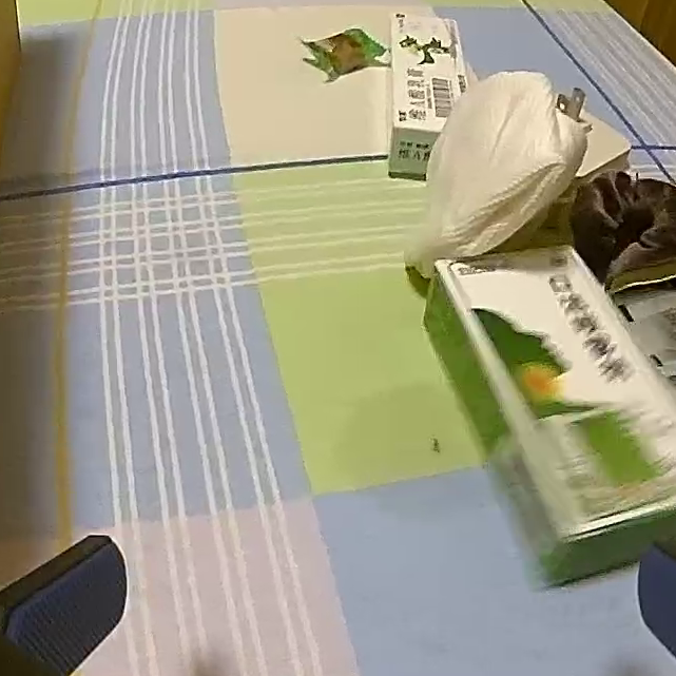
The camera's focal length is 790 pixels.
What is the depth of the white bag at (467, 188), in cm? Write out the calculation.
Actual span ≈ 7.9 cm
Edges: (409, 247), (555, 101)
Span in pixels = √((555 − 409)² + (247 − 101)²) = 206 px
Distance from the camera = focal length × actual span ÷ span in pixels = 790 × 7.9 ÷ 206 = 30.3 cm
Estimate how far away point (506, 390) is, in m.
0.243
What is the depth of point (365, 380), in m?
0.282
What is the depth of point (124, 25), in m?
0.447
